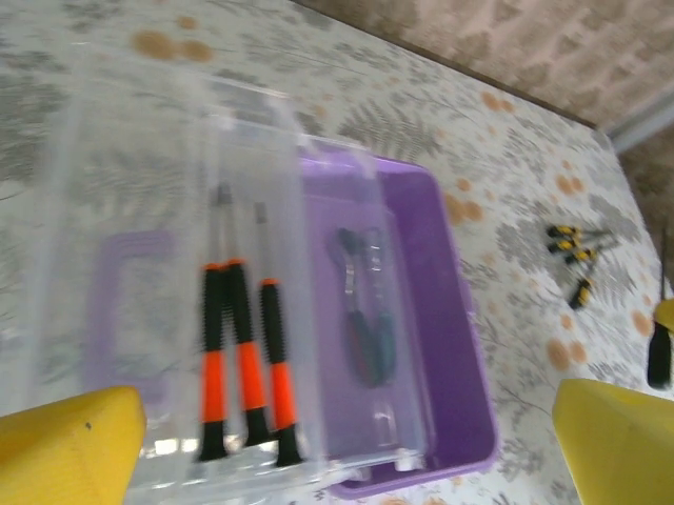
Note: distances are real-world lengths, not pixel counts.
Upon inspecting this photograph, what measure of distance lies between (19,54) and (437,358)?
43.6cm

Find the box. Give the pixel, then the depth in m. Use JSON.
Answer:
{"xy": [453, 348], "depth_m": 0.350}

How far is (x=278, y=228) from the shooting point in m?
0.248

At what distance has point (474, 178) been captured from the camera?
0.557 metres

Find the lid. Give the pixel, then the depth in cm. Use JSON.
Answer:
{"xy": [138, 210], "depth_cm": 32.9}

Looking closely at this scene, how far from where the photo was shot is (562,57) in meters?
0.676

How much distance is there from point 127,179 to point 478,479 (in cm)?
40.7

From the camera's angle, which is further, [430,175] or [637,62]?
[637,62]

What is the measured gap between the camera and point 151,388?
28.4 cm

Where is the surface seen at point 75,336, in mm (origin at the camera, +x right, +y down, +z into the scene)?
(-180, 56, 276)

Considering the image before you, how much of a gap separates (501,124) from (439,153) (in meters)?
0.177

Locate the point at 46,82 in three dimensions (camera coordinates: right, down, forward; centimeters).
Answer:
(-24.4, -14.2, 33.7)

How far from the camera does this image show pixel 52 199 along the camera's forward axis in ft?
0.995

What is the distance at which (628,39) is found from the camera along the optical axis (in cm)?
65.5

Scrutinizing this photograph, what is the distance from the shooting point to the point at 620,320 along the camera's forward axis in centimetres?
58.3

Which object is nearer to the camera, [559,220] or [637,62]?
[559,220]

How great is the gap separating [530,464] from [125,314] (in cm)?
40.1

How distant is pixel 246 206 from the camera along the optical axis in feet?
0.803
